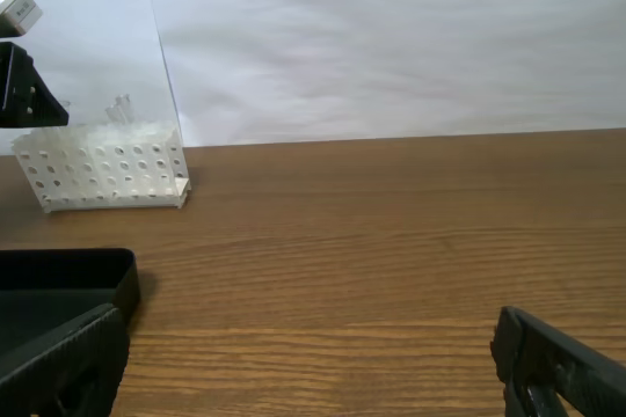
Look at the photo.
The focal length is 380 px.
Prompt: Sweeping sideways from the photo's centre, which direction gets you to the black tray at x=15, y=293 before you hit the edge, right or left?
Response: Left.

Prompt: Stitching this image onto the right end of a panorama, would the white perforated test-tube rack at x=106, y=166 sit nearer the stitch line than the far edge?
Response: Yes.

